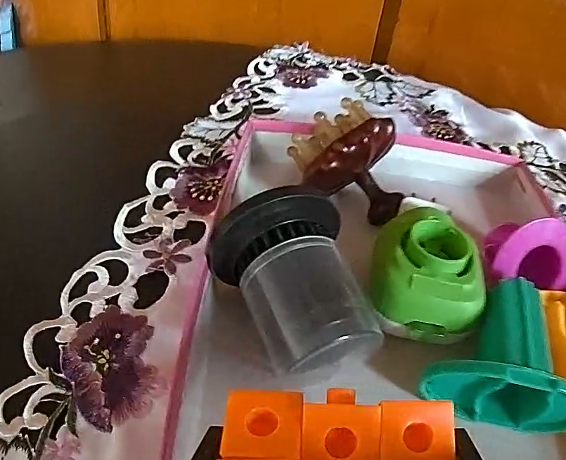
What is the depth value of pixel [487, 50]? Approximately 43.5 cm.
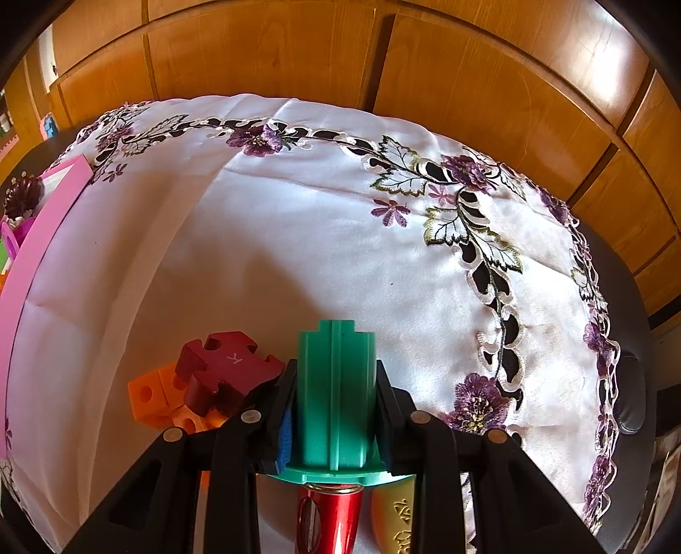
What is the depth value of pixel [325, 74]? Approximately 26.1 cm.
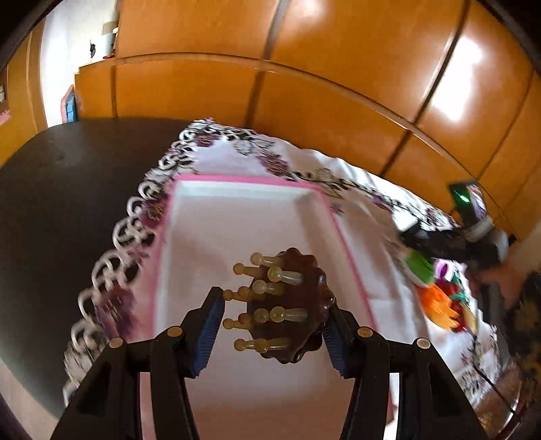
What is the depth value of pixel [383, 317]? Approximately 21.1 cm.
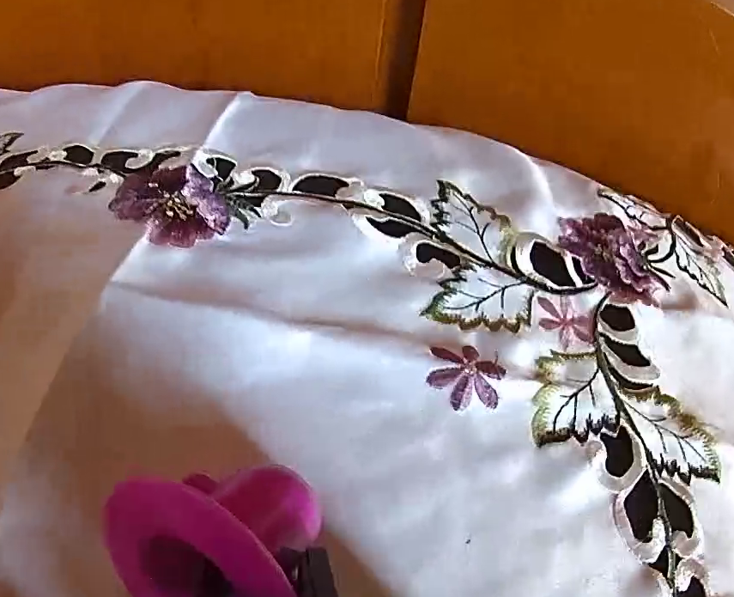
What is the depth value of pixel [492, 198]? Approximately 26.0 cm.
